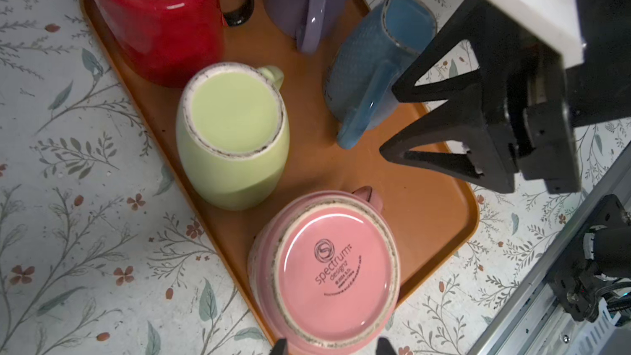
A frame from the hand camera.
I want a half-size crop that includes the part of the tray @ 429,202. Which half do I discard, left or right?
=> left
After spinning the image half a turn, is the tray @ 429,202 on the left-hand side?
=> yes
